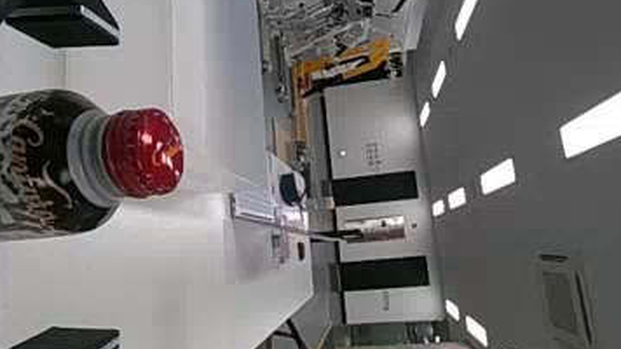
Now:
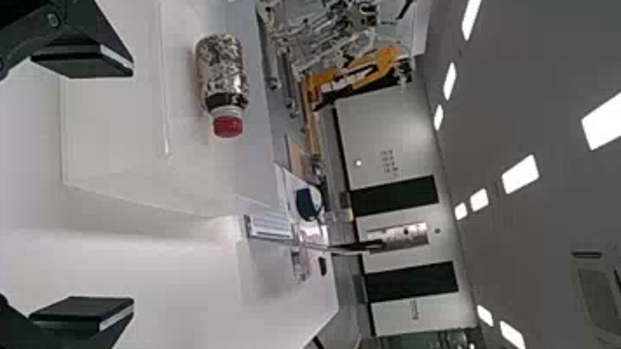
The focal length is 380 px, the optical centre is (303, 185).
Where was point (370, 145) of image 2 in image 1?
[356, 136]
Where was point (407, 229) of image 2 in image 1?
[385, 221]
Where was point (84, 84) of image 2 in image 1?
[89, 54]
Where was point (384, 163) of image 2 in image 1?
[368, 155]
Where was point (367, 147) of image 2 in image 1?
[352, 138]
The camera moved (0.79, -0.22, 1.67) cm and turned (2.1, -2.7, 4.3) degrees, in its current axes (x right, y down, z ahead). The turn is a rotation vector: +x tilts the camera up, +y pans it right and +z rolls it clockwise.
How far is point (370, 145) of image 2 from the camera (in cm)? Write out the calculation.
In image 1: (356, 136)
Lens distortion: small
With the camera's turn undone = (356, 136) rotated by (-2.1, 2.7, -4.3) degrees = (371, 145)
Parallax in x = 371 - 370 = 1 px, too small to triangulate
Depth: about 700.7 cm
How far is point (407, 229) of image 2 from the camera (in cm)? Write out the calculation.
In image 1: (385, 221)
Lens distortion: small
With the camera's turn undone = (385, 221) rotated by (-2.1, 2.7, -4.3) degrees = (407, 229)
Parallax in x = 407 - 407 = 0 px, too small to triangulate
Depth: about 683.7 cm
